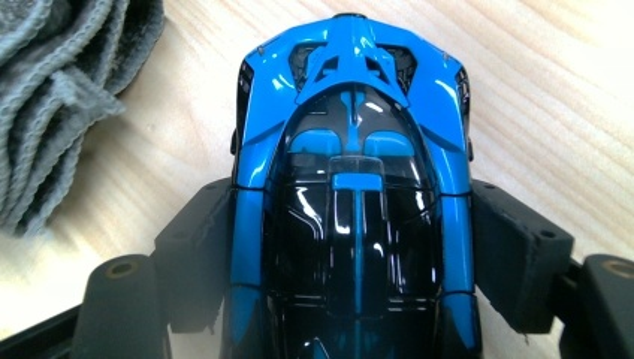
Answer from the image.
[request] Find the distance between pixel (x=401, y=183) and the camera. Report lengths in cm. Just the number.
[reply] 7.3
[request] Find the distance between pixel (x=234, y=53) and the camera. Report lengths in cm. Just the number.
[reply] 13.1
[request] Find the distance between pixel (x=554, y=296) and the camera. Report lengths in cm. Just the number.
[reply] 6.3
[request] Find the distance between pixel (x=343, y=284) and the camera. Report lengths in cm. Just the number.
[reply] 6.6
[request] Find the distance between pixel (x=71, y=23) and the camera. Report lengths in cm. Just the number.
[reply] 11.1
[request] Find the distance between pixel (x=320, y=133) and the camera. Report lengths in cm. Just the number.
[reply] 7.6
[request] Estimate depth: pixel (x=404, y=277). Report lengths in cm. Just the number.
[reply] 6.9
